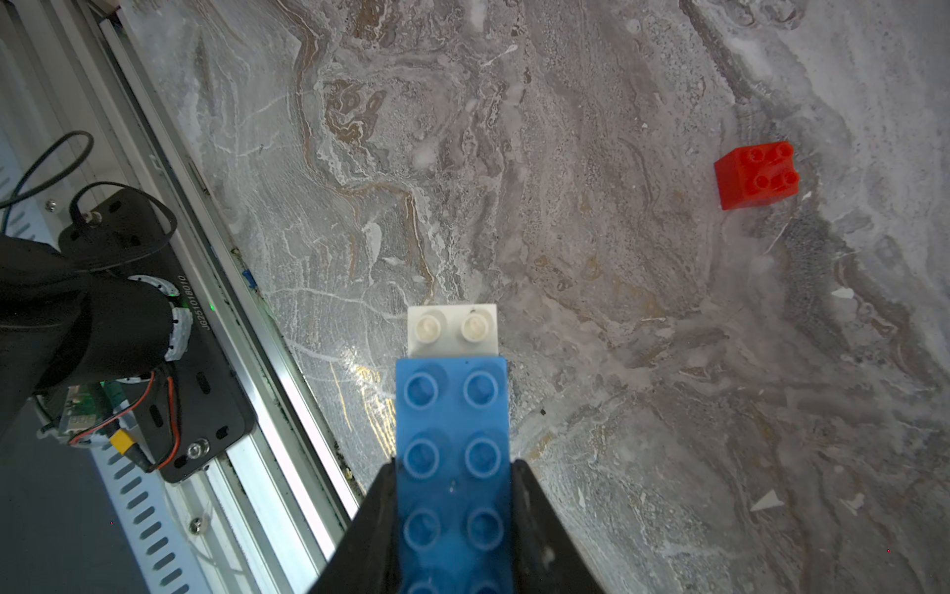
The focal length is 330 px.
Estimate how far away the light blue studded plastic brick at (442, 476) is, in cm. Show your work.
Physical size ≈ 2.9 cm
Endpoints: (397, 477), (509, 475)
Apparent size = sqrt((509 - 397)^2 + (477 - 475)^2) = 112 px
Depth = focal length * physical size / apparent size = 330 * 2.9 / 112 = 8.5 cm
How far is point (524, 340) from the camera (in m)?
0.226
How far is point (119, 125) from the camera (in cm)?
26.7
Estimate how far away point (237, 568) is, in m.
0.226
